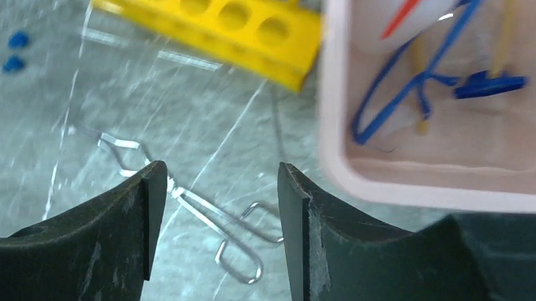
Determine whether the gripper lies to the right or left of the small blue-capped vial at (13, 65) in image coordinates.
right
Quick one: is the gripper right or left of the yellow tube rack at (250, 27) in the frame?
left
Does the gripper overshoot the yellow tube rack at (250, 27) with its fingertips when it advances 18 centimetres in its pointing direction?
yes
